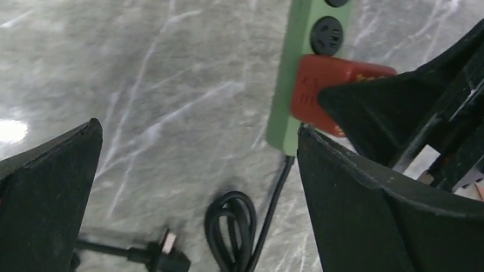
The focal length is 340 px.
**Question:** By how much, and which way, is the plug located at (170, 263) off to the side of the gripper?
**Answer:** left 1.1 in

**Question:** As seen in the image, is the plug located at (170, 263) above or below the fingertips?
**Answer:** below

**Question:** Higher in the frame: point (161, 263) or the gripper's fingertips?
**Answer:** the gripper's fingertips

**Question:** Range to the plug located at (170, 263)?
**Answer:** 11.1 in

